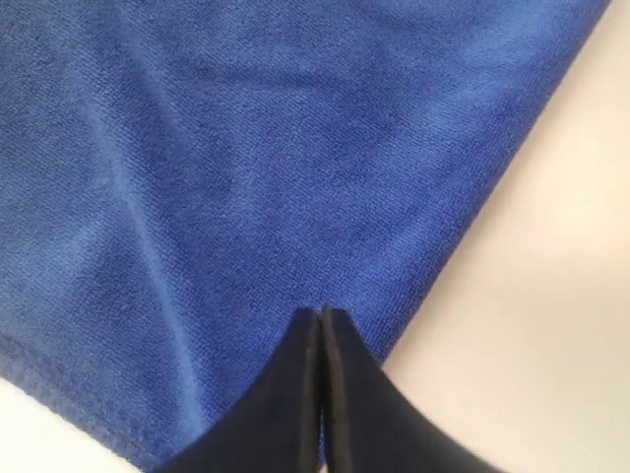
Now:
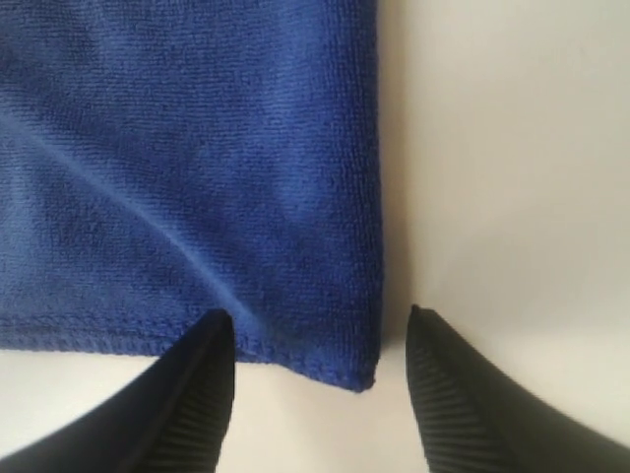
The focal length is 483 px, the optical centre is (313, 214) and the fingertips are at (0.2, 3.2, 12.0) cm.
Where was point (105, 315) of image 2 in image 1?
[74, 377]
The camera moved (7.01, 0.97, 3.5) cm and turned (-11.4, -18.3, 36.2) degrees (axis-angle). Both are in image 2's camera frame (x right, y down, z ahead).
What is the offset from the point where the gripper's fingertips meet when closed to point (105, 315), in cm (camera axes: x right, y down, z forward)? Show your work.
Same point in image 1: (74, 377)
Lens distortion: small
Corrected for the turn = (74, 377) rotated by (11.4, 18.3, -36.2) degrees = (338, 324)
Parallax in x = 338 − 105 = 233 px
Pixels from centre = 338 − 313 = 25 px
Depth = (focal length × move right − pixels from centre × move ahead) / parallax = (483 × 7.01 − 25 × 3.5) / 233 = (3385.83 − 87.5) / 233 = 3298.33 / 233 = 14.2 cm
Right of the camera = (x − centre x) × depth / focal length = (105 − 313) × 14.2 / 483 = -6.1 cm
Down from the camera = (y − centre y) × depth / focal length = (315 − 214) × 14.2 / 483 = 3.0 cm
From the fingertips = (right, down, depth) − fingertips = (-6.1, 3.0, 14.2) − (0.2, 3.2, 12.0) = (-6.3, -0.2, 2.2) cm
Between the fingers? no
